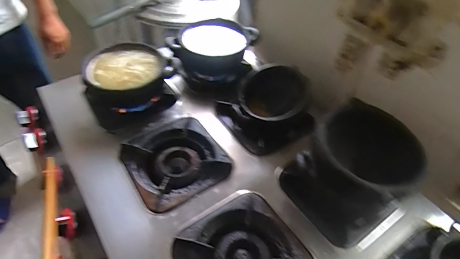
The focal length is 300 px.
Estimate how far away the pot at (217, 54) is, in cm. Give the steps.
Opposite edges: (165, 39), (258, 39)
Actual size ~ 23.8 cm
Size in pixels = 258 - 165 = 93 px
Depth = focal length * actual size / size in pixels = 300 * 23.8 / 93 = 76.8 cm
